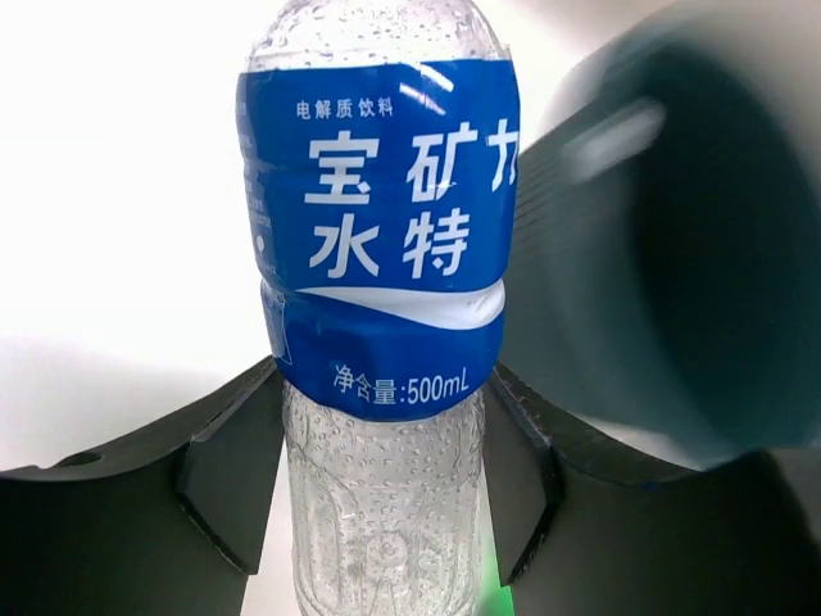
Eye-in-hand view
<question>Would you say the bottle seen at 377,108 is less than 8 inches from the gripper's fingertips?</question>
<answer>Yes</answer>
